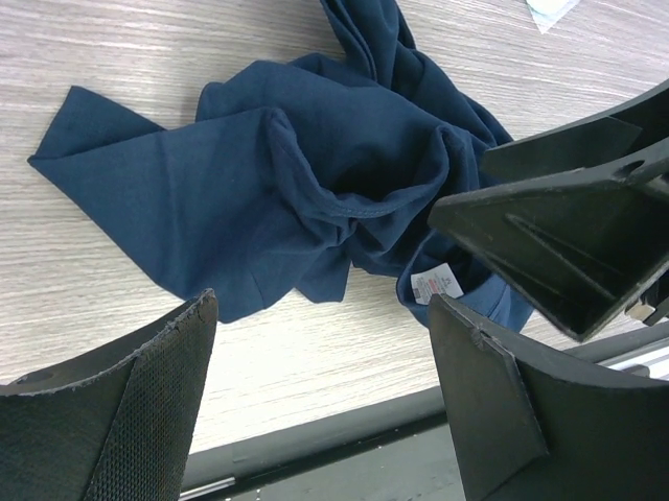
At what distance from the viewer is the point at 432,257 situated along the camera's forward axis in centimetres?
27.6

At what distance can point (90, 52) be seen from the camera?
22.8cm

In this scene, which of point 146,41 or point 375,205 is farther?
point 146,41

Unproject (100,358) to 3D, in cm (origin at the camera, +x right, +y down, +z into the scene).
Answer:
(-5.2, 2.3, 9.0)

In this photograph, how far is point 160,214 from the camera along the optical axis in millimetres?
233

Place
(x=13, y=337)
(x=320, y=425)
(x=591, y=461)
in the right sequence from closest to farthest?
(x=591, y=461)
(x=13, y=337)
(x=320, y=425)

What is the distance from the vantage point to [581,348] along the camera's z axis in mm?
471

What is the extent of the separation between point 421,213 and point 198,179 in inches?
5.07

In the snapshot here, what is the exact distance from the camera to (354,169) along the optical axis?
0.22 metres

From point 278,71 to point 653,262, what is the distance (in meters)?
0.18

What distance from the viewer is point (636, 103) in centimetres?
17.8

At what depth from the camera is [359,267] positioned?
310 millimetres

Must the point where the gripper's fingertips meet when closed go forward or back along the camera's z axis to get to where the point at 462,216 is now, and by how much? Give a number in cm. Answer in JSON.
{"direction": "forward", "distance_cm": 2.4}

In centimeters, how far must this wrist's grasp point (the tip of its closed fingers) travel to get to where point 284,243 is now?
8.7

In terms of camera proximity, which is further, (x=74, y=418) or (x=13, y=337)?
(x=13, y=337)

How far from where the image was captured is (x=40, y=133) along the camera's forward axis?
22.1 centimetres

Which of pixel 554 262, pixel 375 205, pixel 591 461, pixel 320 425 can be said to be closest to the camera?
pixel 591 461

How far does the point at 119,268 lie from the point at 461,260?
0.21 m

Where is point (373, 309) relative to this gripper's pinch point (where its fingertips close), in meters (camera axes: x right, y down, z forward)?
(0.034, 0.028, 0.183)

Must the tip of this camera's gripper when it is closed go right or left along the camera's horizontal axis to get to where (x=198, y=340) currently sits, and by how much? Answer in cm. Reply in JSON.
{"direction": "left", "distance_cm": 4.1}

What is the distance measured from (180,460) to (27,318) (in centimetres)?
17.1

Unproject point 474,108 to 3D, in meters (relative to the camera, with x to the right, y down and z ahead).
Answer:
(0.095, -0.099, 0.280)

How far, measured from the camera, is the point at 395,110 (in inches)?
8.29

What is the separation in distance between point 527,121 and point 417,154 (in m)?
0.24

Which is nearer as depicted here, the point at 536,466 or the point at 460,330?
the point at 536,466

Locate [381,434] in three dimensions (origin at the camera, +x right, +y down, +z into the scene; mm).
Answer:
(40, 160, 359)

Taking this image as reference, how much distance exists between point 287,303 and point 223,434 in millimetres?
101
